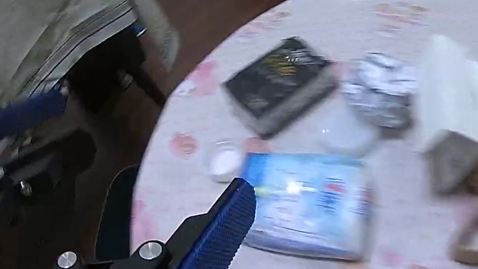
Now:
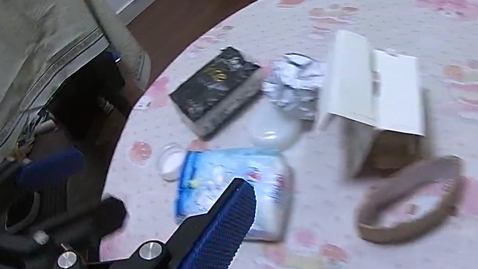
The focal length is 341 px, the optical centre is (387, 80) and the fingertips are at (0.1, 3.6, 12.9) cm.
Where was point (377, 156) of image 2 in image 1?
[476, 174]
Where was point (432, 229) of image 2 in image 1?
out of view
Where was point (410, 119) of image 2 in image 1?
out of view
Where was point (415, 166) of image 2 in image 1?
out of view
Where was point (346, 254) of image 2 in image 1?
out of view
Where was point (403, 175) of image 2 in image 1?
out of view
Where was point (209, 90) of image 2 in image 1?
[273, 84]
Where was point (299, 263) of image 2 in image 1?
out of view
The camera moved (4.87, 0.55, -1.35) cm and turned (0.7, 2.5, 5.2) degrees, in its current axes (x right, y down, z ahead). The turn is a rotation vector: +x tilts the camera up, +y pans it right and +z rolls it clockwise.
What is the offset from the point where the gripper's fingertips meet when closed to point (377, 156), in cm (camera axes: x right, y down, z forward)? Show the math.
In image 1: (476, 174)
Lens distortion: small
Corrected for the turn = (476, 174) rotated by (-0.7, -2.5, -5.2) degrees = (469, 170)
Disparity in x = 469 − 377 = 92 px
Pixels from centre = 469 − 387 = 82 px
Depth = (focal length × move right − pixels from centre × move ahead) / disparity = (341 × 4.87 − 82 × (-1.35)) / 92 = (1660.67 − (-110.7)) / 92 = 1771.37 / 92 = 19.3 cm
Right of the camera = (x − centre x) × depth / focal length = (377 − 387) × 19.3 / 341 = -0.6 cm
Down from the camera = (y − centre y) × depth / focal length = (156 − 80) × 19.3 / 341 = 4.3 cm
Offset = (right, down, depth) − fingertips = (-0.6, 4.3, 19.3) − (0.1, 3.6, 12.9) = (-0.7, 0.7, 6.4) cm
Would the fingertips close on that exact spot? no
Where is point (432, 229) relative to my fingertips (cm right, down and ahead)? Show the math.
In image 1: out of view, so can't triangulate
Estimated depth ≈ 17.1 cm
Right of the camera ≈ 2.4 cm
Down from the camera ≈ 8.1 cm
Offset = (right, down, depth) − fingertips = (2.4, 8.1, 17.1) − (0.1, 3.6, 12.9) = (2.3, 4.5, 4.2) cm
Would the fingertips close on that exact spot? no
